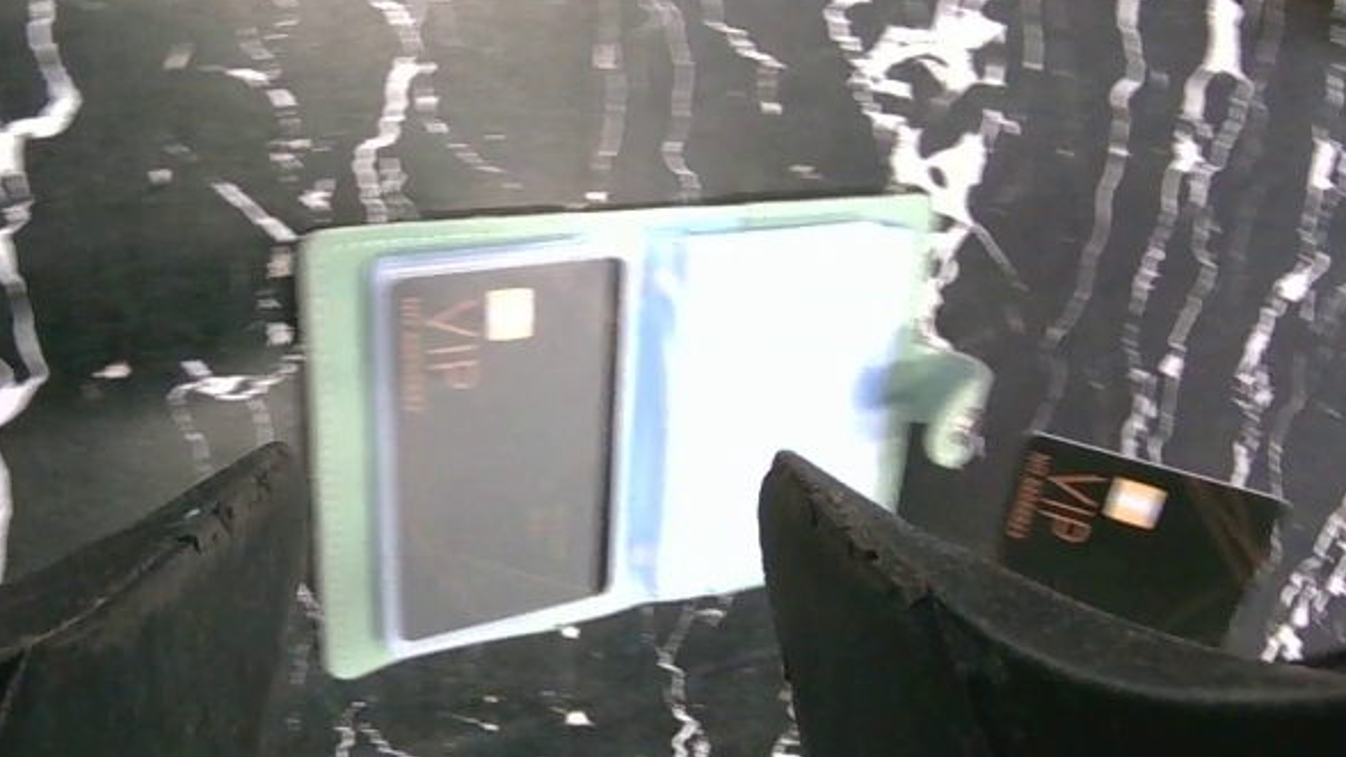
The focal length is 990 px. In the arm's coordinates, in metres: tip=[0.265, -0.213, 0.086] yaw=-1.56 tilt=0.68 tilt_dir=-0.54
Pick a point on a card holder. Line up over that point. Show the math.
Card holder: at (572, 364)
Going straight down, the gripper lands at: (409, 339)
Error right in the picture ≈ 0.038 m
Error up in the picture ≈ -0.010 m
Picture right, in the arm's axes = (cos(yaw), sin(yaw)) = (cos(-1.56), sin(-1.56)) = (0.011, -1.000)
Picture up, in the arm's axes = (-sin(yaw), cos(yaw)) = (1.000, 0.011)
Move = error right × picture right + error up × picture up = 0.038 × (0.011, -1.000) + (-0.010) × (1.000, 0.011) = (-0.010, -0.038) m
Target = tip + move = (0.265, -0.213) + (-0.010, -0.038) = (0.255, -0.251) m
Length of the move = √((-0.010)² + (-0.038)²) = 0.039 m
Already lined up (within 0.02 m)? 0.039 ≥ 0.02, so no
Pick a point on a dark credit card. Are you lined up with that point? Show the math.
Dark credit card: at (503, 330)
Going straight down, the gripper lands at: (409, 339)
Error right in the picture ≈ 0.021 m
Error up in the picture ≈ 0.000 m
Picture right, in the arm's axes = (cos(yaw), sin(yaw)) = (cos(-1.56), sin(-1.56)) = (0.011, -1.000)
Picture up, in the arm's axes = (-sin(yaw), cos(yaw)) = (1.000, 0.011)
Move = error right × picture right + error up × picture up = 0.021 × (0.011, -1.000) + 0.000 × (1.000, 0.011) = (0.000, -0.021) m
Target = tip + move = (0.265, -0.213) + (0.000, -0.021) = (0.265, -0.234) m
Length of the move = √(0.000² + (-0.021)²) = 0.021 m
Lined up (within 0.02 m)? 0.021 ≥ 0.02, so no
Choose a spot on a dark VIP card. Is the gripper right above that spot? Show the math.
Dark VIP card: at (1136, 536)
Going straight down, the gripper lands at: (409, 339)
Error right in the picture ≈ 0.157 m
Error up in the picture ≈ -0.050 m
Picture right, in the arm's axes = (cos(yaw), sin(yaw)) = (cos(-1.56), sin(-1.56)) = (0.011, -1.000)
Picture up, in the arm's axes = (-sin(yaw), cos(yaw)) = (1.000, 0.011)
Move = error right × picture right + error up × picture up = 0.157 × (0.011, -1.000) + (-0.050) × (1.000, 0.011) = (-0.048, -0.158) m
Target = tip + move = (0.265, -0.213) + (-0.048, -0.158) = (0.217, -0.371) m
Length of the move = √((-0.048)² + (-0.158)²) = 0.165 m
Lined up (within 0.02 m)? 0.165 ≥ 0.02, so no
